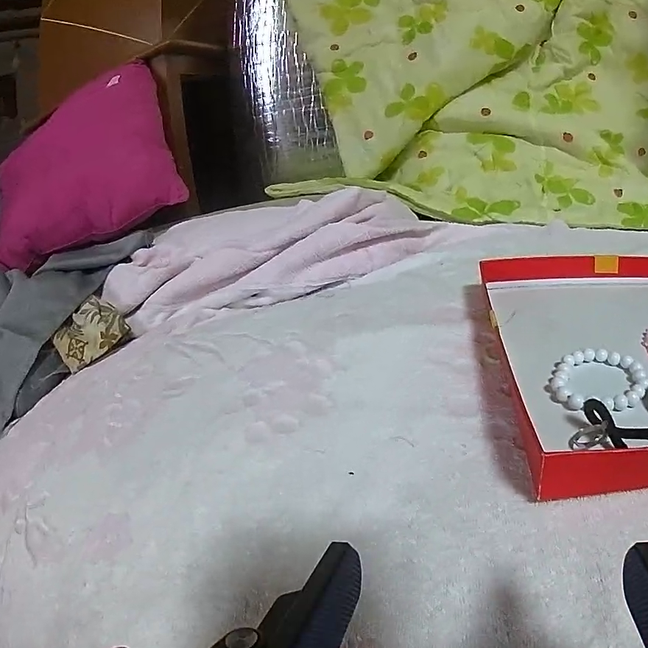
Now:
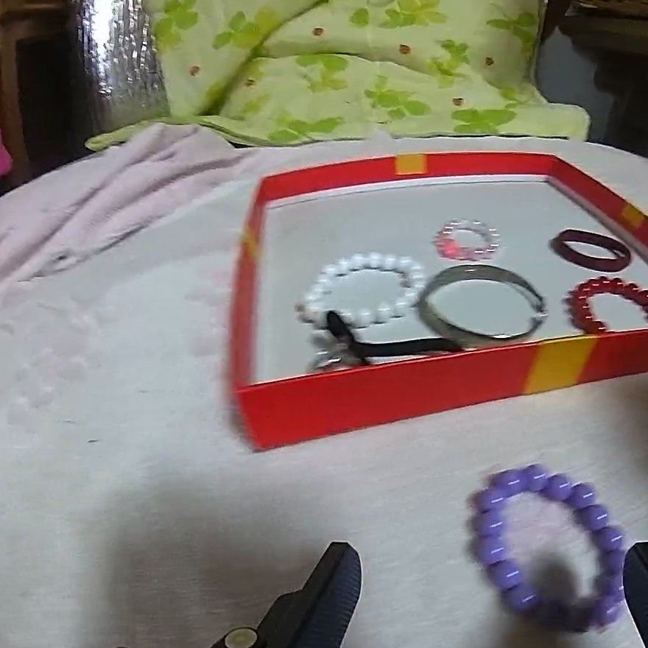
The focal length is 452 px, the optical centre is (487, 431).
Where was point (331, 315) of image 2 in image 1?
[593, 403]
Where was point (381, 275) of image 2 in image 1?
[609, 369]
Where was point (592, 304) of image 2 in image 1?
out of view
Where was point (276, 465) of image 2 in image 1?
[553, 514]
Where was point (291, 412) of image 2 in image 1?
[574, 475]
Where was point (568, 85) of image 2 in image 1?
out of view
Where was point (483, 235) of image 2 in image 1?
out of view
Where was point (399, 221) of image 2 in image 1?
[607, 318]
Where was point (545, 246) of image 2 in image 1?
out of view
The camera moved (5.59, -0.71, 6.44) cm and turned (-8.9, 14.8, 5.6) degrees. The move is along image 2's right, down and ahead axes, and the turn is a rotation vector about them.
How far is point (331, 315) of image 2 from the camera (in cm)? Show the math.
Match in image 1: (593, 403)
Lens distortion: too large to triangulate
Estimated depth ≈ 17.7 cm
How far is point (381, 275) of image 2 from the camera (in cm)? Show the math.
Match in image 1: (609, 369)
Lens distortion: too large to triangulate
Estimated depth ≈ 23.5 cm
